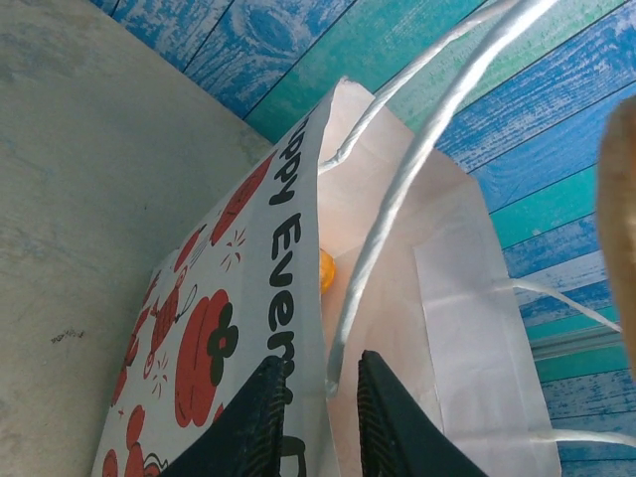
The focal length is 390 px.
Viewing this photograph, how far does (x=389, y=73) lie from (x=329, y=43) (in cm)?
8.0

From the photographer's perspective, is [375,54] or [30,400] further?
[375,54]

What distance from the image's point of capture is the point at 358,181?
0.235 metres

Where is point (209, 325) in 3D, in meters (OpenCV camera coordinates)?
(-0.047, 0.037, 0.166)

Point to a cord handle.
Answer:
[397,190]

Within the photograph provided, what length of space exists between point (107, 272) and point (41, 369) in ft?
0.283

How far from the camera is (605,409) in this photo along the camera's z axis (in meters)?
0.770

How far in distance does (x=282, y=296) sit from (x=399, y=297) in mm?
141

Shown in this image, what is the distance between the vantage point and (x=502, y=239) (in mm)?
668

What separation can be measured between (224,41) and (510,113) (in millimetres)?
367

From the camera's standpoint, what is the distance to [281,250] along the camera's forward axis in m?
0.136

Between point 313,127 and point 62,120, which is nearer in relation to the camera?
point 313,127

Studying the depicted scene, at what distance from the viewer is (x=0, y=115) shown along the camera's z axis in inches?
12.42

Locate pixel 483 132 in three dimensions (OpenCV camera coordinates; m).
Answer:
(0.219, -0.142, 0.517)

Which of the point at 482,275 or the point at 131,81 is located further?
the point at 131,81

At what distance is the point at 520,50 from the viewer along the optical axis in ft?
1.416

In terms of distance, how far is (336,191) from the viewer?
0.796 feet

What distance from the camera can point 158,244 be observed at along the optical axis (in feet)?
1.205
